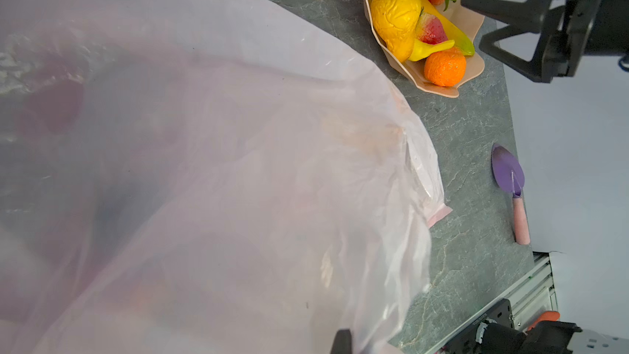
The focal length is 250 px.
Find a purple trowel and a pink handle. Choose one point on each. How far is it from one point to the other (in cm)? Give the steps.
Purple trowel: pixel (508, 173), depth ≈ 52.9 cm
Pink handle: pixel (520, 217), depth ≈ 54.5 cm
Difference across the image ≈ 9.5 cm
Depth difference = 54.5 - 52.9 = 1.6 cm
Distance = √(difference across the image² + depth difference²) = √(9.5² + 1.6²) = 9.6 cm
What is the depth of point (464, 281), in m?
0.46
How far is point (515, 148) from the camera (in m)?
0.59
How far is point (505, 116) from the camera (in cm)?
57.7
